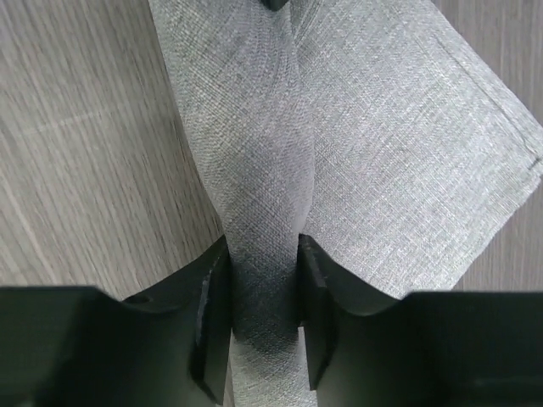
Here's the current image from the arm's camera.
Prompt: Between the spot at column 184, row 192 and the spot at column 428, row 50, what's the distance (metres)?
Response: roughly 0.128 m

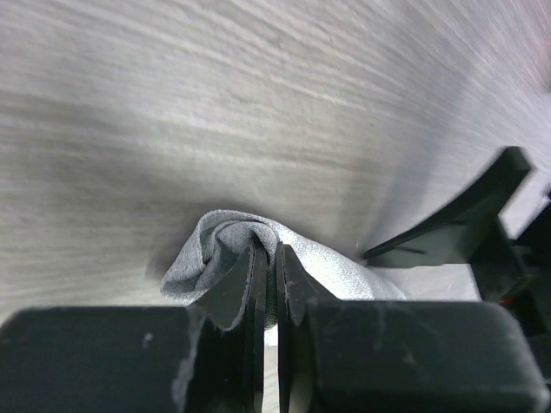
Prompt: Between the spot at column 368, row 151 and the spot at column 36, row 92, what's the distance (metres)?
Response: roughly 0.170 m

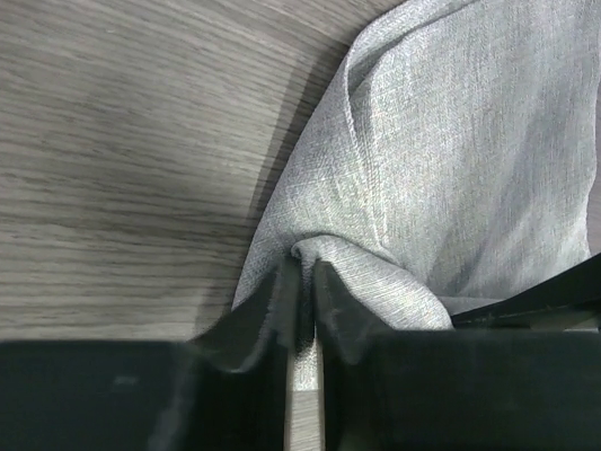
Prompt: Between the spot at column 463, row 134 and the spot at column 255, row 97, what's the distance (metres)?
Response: roughly 0.101 m

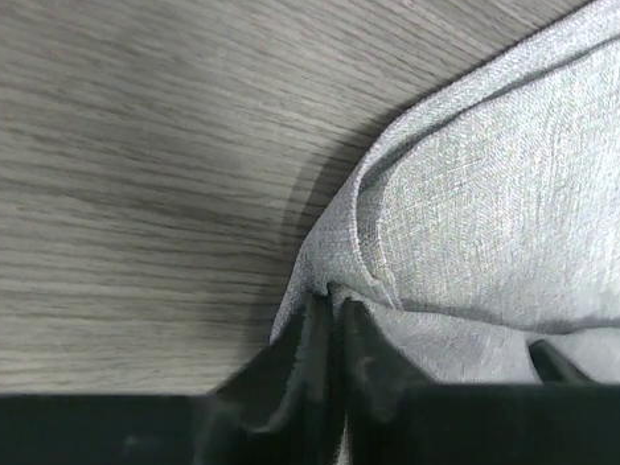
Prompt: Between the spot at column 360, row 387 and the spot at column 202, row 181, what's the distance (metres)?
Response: roughly 0.062 m

